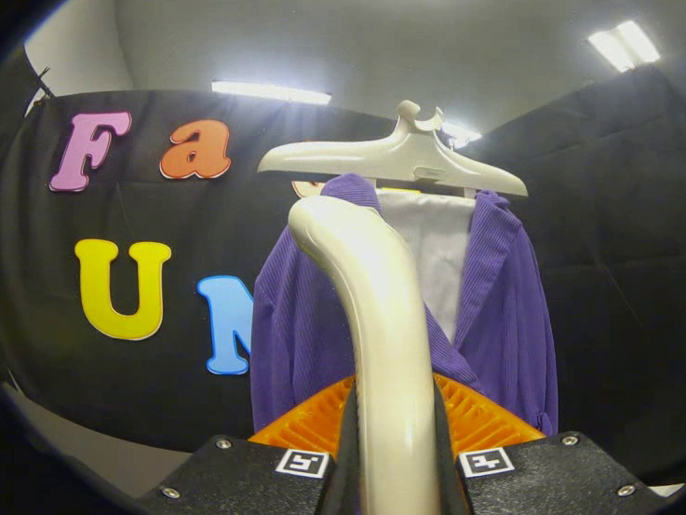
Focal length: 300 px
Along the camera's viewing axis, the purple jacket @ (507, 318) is 305 mm out.
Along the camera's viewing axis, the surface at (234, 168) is 839 mm out.
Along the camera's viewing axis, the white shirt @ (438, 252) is 323 mm out.
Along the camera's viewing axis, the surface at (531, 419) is 288 mm out.
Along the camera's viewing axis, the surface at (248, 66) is 1916 mm out.
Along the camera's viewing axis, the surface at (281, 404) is 246 mm out.
